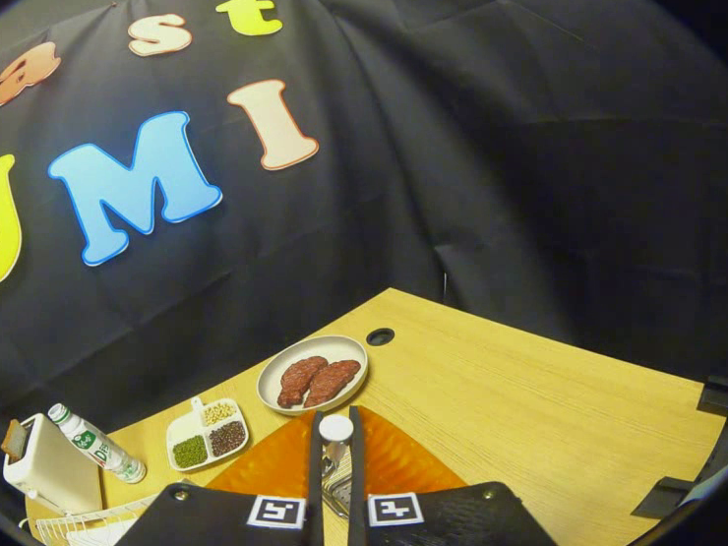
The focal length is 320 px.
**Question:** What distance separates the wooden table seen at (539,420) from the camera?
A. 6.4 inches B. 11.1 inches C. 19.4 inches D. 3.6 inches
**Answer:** B. 11.1 inches

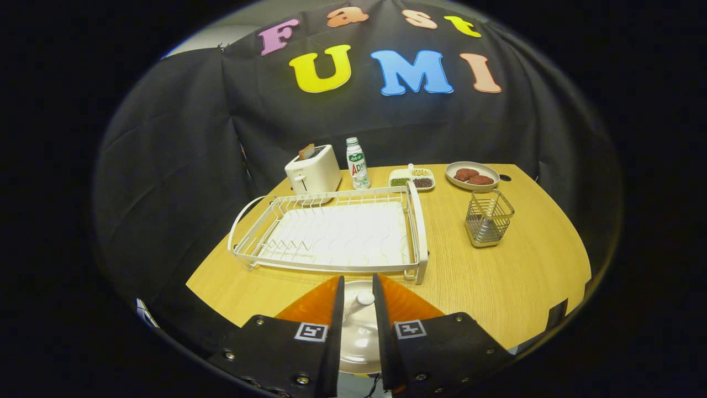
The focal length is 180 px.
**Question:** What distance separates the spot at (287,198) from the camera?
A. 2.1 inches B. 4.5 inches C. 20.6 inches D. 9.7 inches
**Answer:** C. 20.6 inches

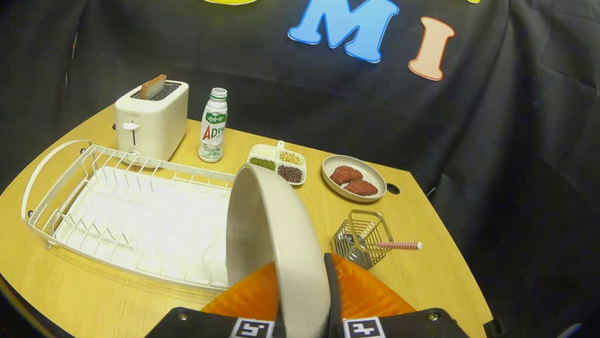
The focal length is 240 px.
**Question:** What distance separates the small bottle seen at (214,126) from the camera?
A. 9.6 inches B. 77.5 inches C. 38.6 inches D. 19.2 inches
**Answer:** D. 19.2 inches

